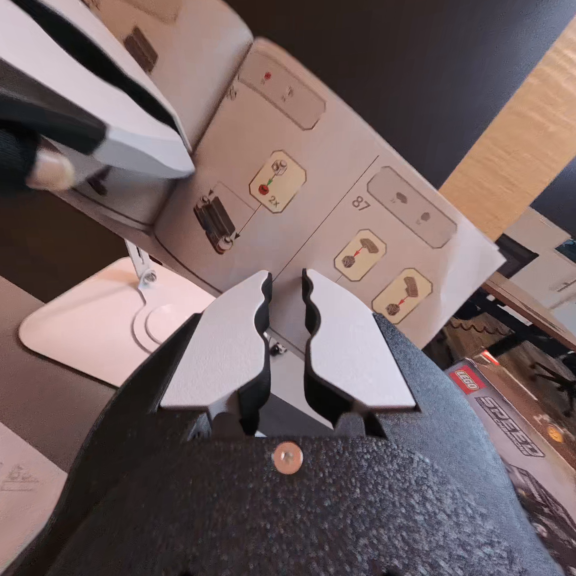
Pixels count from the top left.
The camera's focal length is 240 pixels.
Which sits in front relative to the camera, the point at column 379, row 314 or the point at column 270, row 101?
The point at column 379, row 314
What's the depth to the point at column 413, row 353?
Around 78 mm
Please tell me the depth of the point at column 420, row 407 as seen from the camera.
Around 63 mm
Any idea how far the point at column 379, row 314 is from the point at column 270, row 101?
Around 123 mm
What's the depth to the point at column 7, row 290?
Around 241 mm
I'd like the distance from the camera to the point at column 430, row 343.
Around 2176 mm
